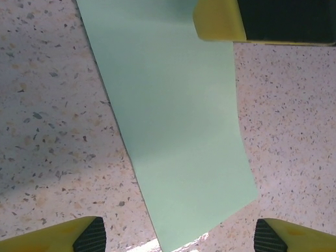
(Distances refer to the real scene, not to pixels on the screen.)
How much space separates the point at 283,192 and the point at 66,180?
0.607ft

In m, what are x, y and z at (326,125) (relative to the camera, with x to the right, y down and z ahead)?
(0.166, -0.001, 0.259)

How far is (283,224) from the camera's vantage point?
3.12 inches

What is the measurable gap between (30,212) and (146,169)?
0.239 ft

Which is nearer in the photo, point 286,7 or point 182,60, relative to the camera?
point 286,7

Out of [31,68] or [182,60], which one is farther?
[182,60]

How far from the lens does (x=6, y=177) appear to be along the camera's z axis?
0.460 feet

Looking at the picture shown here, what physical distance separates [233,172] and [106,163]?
0.10 m

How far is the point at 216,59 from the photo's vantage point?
0.20 meters

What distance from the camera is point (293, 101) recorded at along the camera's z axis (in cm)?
24.0

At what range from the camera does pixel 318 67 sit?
0.26 m

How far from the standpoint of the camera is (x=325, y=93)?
10.28 inches

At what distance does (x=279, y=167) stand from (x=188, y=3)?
160 millimetres

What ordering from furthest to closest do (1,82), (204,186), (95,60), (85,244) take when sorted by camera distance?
(204,186) → (95,60) → (1,82) → (85,244)

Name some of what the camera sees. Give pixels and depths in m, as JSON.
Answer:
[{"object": "paper", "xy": [170, 110], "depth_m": 0.184}]

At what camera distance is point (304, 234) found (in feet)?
0.23

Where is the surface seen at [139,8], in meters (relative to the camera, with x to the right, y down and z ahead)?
(-0.020, -0.082, 0.180)

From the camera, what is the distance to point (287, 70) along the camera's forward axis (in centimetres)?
23.9
